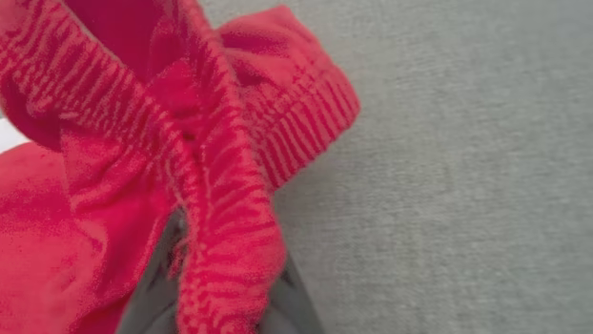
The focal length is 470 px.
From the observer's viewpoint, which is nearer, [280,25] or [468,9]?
[280,25]

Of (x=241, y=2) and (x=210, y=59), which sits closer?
(x=210, y=59)

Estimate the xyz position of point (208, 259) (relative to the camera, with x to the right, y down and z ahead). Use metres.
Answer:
(-0.015, 0.016, 0.078)

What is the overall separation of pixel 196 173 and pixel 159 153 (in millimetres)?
13

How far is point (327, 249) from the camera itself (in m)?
0.140

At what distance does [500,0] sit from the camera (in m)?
0.183

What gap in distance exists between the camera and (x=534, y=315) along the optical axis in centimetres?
12.2

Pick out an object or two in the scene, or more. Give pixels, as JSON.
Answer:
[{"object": "ribbed red waistband", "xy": [175, 110]}]

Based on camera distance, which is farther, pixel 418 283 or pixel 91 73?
pixel 418 283

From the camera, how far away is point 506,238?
0.133 m

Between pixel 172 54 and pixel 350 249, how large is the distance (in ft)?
0.246

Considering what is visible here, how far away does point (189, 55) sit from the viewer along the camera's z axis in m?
0.097

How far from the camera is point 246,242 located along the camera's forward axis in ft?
0.253

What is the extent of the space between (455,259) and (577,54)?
0.263 ft

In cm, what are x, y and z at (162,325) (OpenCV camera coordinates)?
(-2.1, 2.5, 7.1)

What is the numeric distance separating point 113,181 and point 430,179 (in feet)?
0.299

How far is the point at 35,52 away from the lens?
0.278ft

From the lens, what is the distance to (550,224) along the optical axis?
13.3 centimetres
